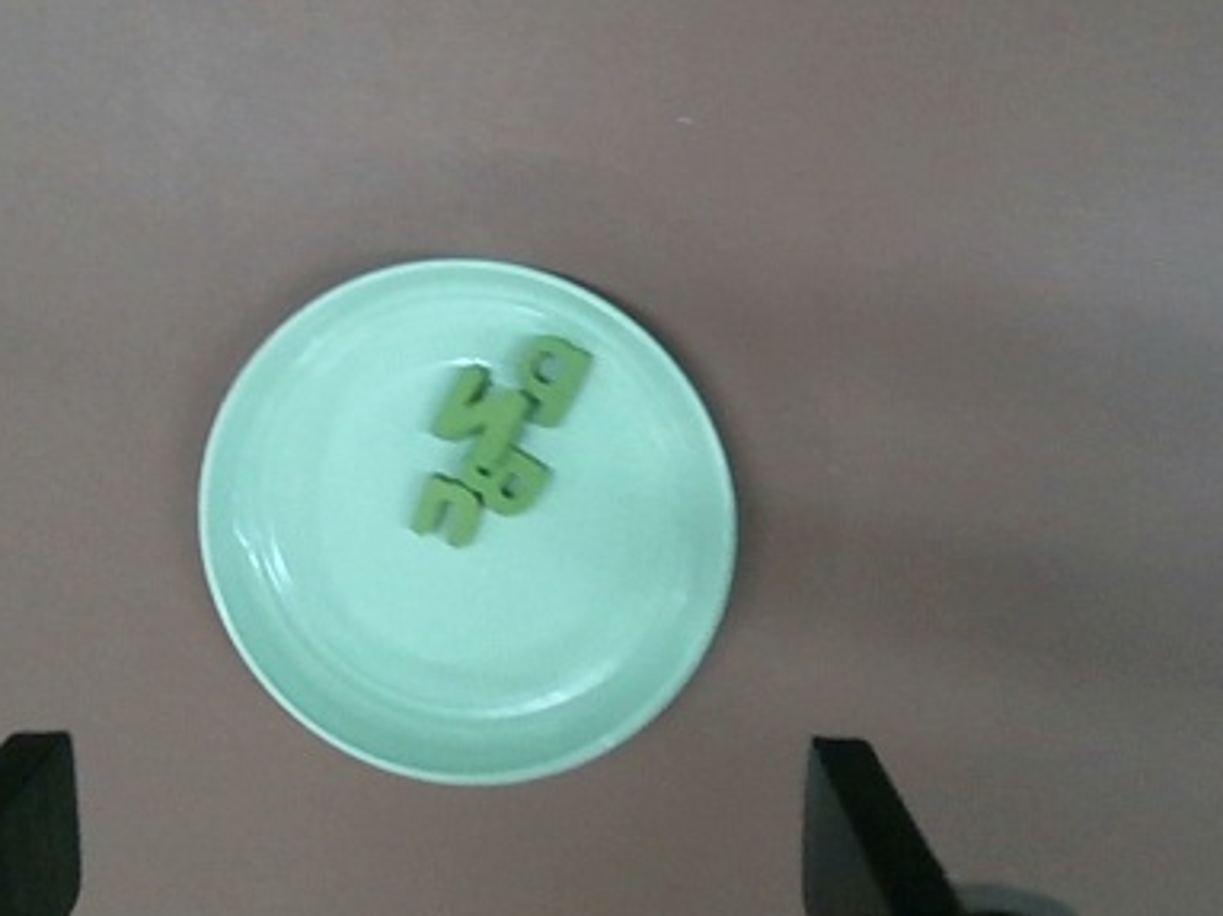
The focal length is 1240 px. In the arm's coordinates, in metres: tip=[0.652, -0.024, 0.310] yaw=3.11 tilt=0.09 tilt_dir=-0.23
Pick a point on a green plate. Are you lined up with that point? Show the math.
Green plate: at (502, 659)
Going straight down, the gripper lands at: (561, 442)
Offset right in the image ≈ -0.025 m
Offset up in the image ≈ -0.087 m
Image right, in the arm's axes = (cos(yaw), sin(yaw)) = (cos(3.11), sin(3.11)) = (-1.000, 0.032)
Image up, in the arm's axes = (-sin(yaw), cos(yaw)) = (-0.032, -1.000)
Move = offset right × image right + offset up × image up = -0.025 × (-1.000, 0.032) + (-0.087) × (-0.032, -1.000) = (0.028, 0.086) m
Target = tip + move = (0.652, -0.024) + (0.028, 0.086) = (0.680, 0.062) m
Length of the move = √(0.028² + 0.086²) = 0.090 m
Lined up (within 0.02 m)? 0.090 ≥ 0.02, so no
